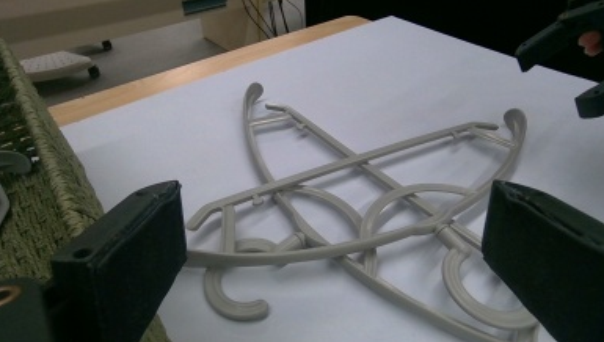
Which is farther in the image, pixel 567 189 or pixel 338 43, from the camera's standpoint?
pixel 338 43

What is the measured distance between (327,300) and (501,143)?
0.896 ft

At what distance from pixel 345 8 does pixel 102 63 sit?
51.98 inches

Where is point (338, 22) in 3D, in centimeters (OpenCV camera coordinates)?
(7.5, -30.8, 71.1)

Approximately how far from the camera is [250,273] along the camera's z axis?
9.93 inches

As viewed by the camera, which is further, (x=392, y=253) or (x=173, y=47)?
(x=173, y=47)

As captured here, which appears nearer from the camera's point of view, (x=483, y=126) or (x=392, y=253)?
(x=392, y=253)

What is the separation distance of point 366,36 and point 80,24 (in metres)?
1.14

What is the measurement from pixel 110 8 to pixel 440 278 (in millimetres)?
1463

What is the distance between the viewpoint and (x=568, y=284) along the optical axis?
0.07m

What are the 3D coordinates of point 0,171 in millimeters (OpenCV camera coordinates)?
(-271, 1, 301)

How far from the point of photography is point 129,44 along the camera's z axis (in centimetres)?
200.9

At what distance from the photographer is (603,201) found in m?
0.32

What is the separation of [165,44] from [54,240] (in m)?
2.03

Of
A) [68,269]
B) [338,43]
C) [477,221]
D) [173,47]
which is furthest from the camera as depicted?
[173,47]

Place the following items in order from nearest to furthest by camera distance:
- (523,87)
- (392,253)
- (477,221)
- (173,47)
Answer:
(392,253), (477,221), (523,87), (173,47)

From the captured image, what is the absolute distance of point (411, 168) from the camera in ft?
1.14

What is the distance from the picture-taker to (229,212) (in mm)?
282

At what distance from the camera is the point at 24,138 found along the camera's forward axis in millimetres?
307

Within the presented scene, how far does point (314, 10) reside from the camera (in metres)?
1.56

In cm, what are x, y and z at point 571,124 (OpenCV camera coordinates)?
(32.4, -5.6, 41.0)

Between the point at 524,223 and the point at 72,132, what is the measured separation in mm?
429

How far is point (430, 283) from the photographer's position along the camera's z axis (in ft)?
0.82
